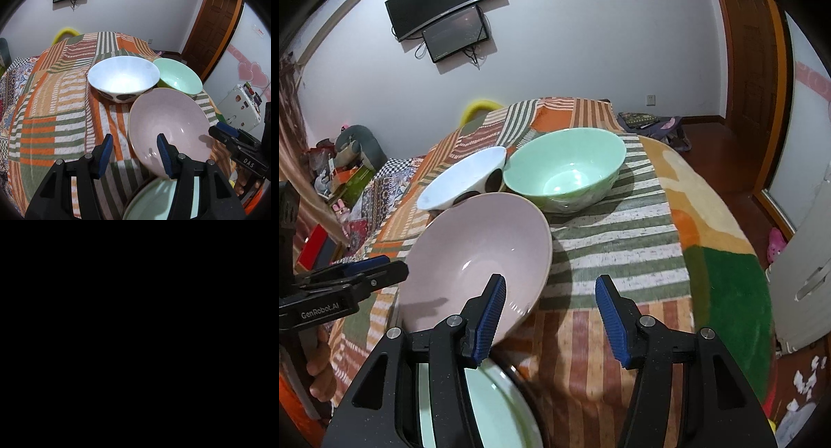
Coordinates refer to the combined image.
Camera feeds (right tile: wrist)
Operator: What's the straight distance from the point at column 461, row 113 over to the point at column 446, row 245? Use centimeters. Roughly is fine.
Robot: 142 centimeters
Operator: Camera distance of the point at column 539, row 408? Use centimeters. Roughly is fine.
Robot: 12 centimeters
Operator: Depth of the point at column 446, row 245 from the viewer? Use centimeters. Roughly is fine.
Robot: 21 centimeters
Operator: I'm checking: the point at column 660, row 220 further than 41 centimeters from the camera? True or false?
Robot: false
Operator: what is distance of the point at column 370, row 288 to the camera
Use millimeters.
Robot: 117 millimeters
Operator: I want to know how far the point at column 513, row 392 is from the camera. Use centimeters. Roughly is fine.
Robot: 12 centimeters
